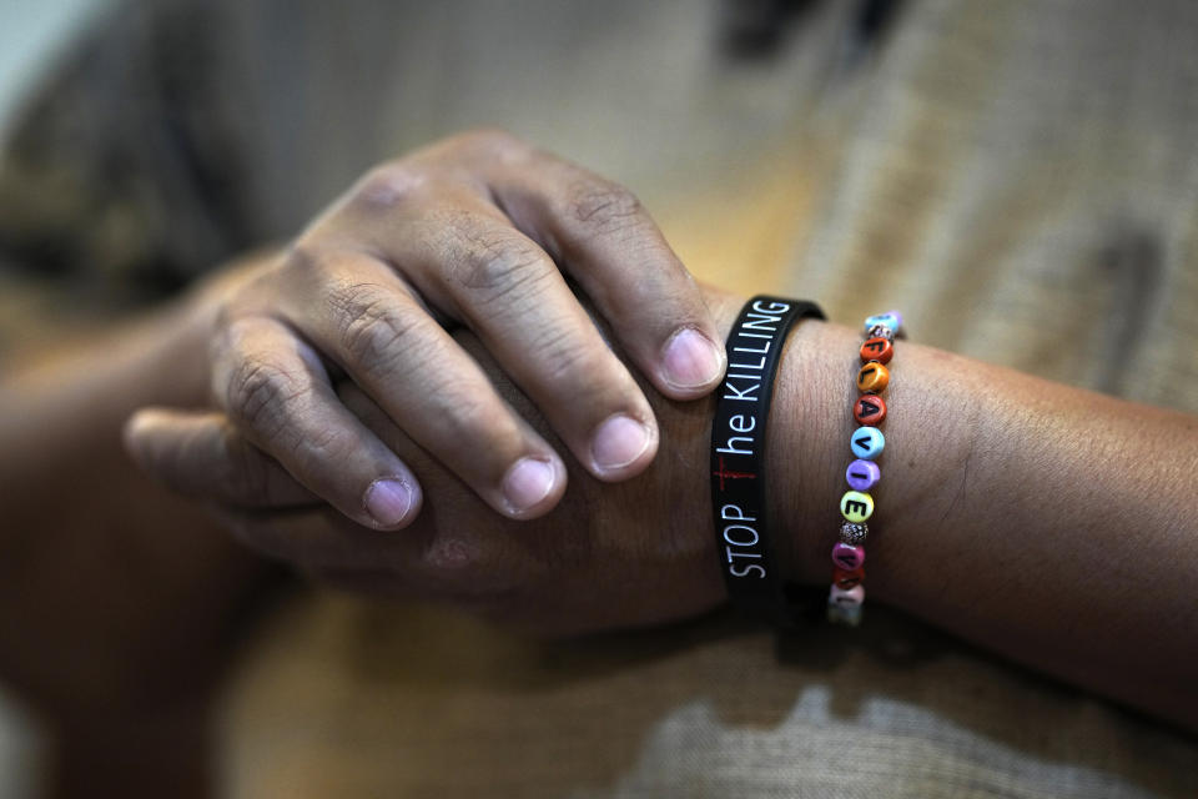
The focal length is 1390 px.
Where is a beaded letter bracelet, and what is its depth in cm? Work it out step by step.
Location: (862, 471)
Edges: (840, 623), (882, 313)
Size in pixels = √((882 − 840)² + (623 − 313)²) = 313 px
Physical size ≈ 6.4 cm
Distance from the camera = focal length × physical size ÷ size in pixels = 1390 × 6.4 ÷ 313 = 28.4 cm
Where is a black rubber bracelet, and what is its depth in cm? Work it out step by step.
Location: (749, 458)
Edges: (746, 611), (759, 296)
Size in pixels = √((759 − 746)² + (611 − 296)²) = 315 px
Physical size ≈ 6.5 cm
Distance from the camera = focal length × physical size ÷ size in pixels = 1390 × 6.5 ÷ 315 = 28.7 cm
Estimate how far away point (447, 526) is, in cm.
30.2
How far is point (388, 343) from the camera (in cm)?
28.9
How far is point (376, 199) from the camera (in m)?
0.322
